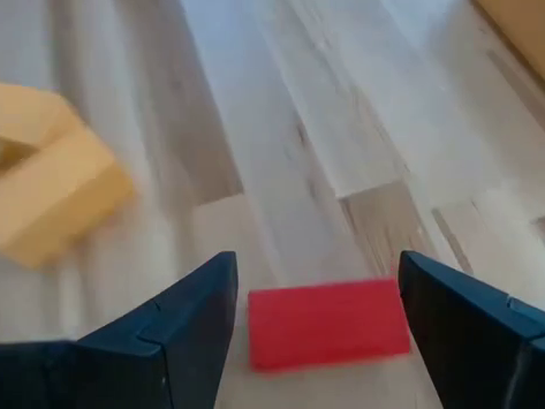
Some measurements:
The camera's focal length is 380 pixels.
<question>With a tolerance of 20 mm, is the gripper pointed at the red block at (338, 323)?</question>
<answer>no</answer>
<question>How far does the TCP still need to travel forward to reach the level of the red block at (338, 323)?</question>
<answer>26 mm</answer>
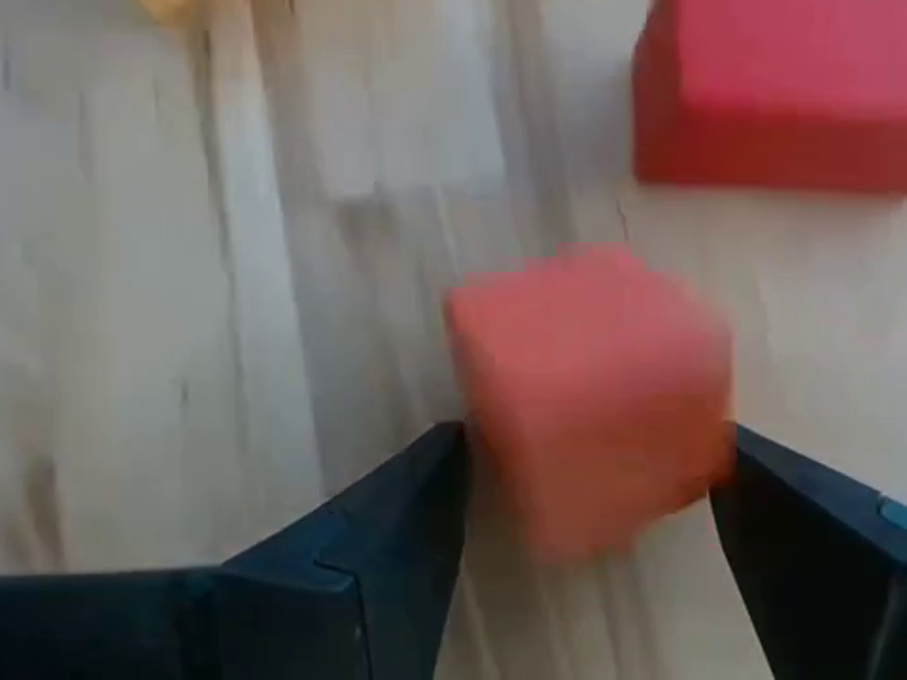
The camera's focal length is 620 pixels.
<question>How far does the TCP still need to travel forward to reach the level of the red block at (841, 95)?</question>
<answer>9 mm</answer>
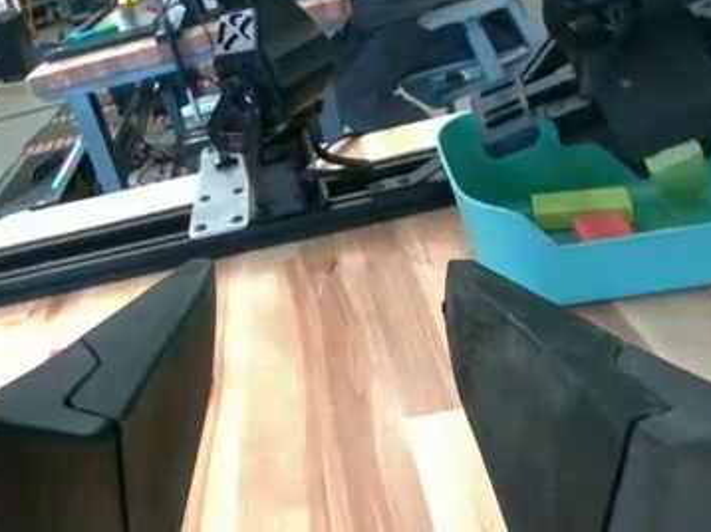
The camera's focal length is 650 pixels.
<question>How far does the TCP still need to travel forward to reach the level of the green block at (559, 205)?</question>
<answer>311 mm</answer>
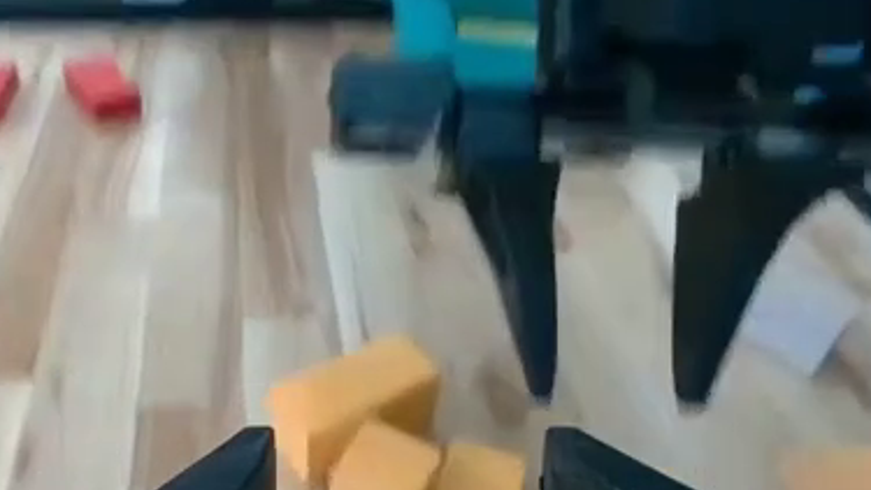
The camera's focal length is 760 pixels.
<question>How far does the TCP still need to travel forward to reach the level of the small yellow block at (386, 465)?</question>
<answer>126 mm</answer>
